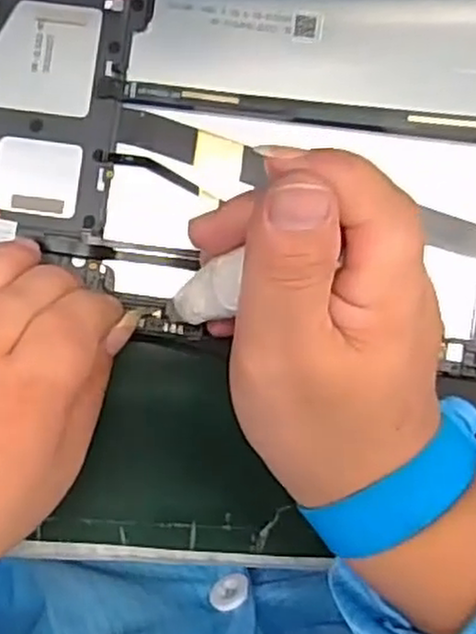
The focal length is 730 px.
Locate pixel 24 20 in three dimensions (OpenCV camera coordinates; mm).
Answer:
(-82, -112, 269)

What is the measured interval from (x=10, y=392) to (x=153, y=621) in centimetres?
15.6

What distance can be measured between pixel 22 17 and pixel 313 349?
0.568ft

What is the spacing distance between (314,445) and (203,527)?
0.102m

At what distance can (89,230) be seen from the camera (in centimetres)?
26.8

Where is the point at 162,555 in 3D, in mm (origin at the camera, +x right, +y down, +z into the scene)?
(-32, 97, 293)

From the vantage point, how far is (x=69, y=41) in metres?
0.271

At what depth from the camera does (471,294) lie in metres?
0.282

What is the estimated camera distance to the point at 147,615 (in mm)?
323

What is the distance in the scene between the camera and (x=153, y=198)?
271 mm

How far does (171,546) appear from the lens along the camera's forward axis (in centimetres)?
29.3

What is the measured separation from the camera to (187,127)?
275mm

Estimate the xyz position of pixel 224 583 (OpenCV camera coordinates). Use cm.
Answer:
(-0.8, 12.4, 33.9)

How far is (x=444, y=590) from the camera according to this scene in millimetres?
222

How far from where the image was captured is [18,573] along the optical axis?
1.210ft

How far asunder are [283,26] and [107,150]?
80 mm
